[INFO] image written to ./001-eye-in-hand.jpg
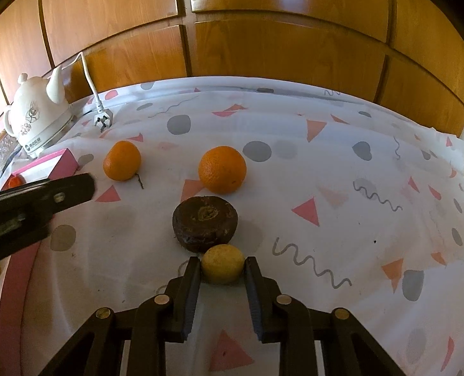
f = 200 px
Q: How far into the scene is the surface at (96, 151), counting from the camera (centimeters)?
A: about 20.4 cm
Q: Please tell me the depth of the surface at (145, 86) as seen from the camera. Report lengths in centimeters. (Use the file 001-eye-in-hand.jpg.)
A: about 31.0 cm
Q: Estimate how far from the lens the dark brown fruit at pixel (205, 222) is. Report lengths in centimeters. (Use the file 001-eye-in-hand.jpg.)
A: about 12.2 cm
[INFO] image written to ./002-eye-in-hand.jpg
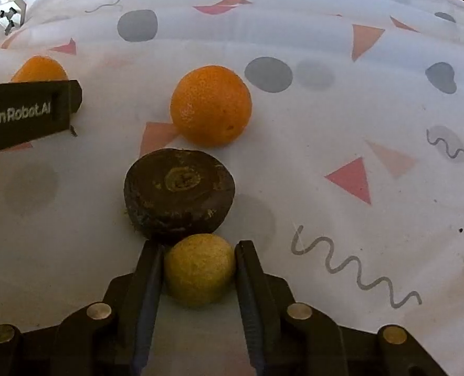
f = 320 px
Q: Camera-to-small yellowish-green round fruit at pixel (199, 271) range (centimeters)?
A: about 10.5 cm
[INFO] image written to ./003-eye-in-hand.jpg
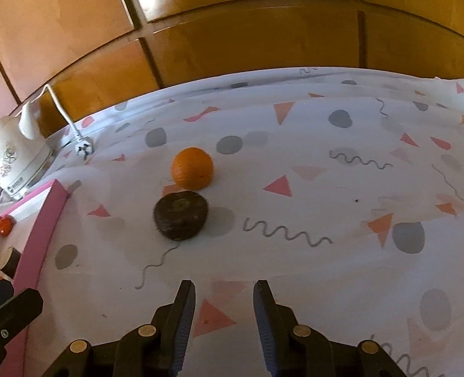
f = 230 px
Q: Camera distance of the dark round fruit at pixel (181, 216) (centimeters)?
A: about 16.7 cm
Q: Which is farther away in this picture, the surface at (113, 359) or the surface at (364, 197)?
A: the surface at (364, 197)
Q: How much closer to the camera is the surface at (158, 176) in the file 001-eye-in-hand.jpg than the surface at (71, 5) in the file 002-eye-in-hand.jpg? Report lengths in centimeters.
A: 6.9 cm
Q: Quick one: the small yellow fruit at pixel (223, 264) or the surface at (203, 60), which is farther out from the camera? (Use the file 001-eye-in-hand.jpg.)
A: the surface at (203, 60)
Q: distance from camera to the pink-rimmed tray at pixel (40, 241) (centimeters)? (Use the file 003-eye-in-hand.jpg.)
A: about 18.5 cm
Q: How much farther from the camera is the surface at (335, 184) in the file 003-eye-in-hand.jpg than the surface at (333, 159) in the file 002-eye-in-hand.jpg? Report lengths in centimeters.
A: 3.0 cm
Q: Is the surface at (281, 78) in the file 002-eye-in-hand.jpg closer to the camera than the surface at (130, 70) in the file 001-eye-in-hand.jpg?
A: yes
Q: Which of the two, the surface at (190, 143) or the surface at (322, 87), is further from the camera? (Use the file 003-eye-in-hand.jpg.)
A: the surface at (322, 87)
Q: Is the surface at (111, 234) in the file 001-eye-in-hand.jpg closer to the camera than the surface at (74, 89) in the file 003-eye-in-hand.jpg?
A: yes
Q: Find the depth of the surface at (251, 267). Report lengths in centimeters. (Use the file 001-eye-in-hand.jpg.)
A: about 10.1 cm
